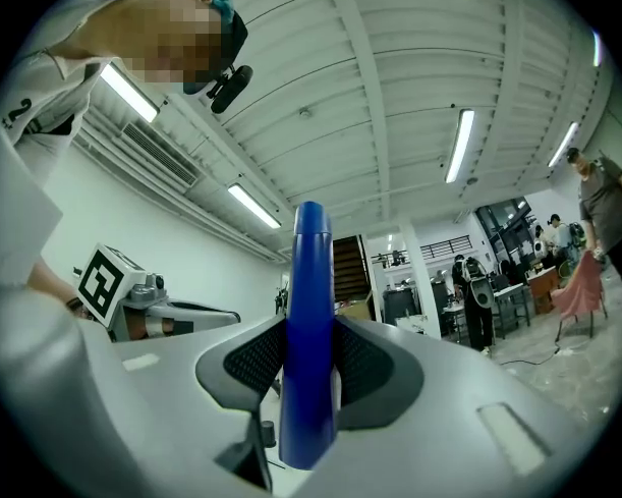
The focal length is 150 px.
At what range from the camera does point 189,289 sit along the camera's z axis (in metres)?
2.166

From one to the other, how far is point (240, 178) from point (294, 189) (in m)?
0.845

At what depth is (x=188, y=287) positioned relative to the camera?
2158 mm

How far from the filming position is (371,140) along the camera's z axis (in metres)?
1.564

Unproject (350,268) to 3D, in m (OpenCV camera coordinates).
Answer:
(1.076, 0.532, 4.083)

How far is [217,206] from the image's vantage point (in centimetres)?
255.1

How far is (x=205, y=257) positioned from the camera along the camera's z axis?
8.397 ft

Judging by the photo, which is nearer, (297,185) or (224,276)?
(297,185)

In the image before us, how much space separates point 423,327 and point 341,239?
8.590 ft

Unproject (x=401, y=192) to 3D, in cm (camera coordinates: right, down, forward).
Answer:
(163.1, -100.1, 241.4)

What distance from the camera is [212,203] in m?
2.464

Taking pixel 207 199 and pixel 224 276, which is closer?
pixel 207 199

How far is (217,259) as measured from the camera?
2.811 meters

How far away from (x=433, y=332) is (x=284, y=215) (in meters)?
3.221

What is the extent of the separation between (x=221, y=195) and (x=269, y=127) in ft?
4.768

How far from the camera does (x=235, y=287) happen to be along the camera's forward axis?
308.6 cm

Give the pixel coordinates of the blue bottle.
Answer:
(308, 321)

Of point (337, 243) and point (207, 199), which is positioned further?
point (337, 243)
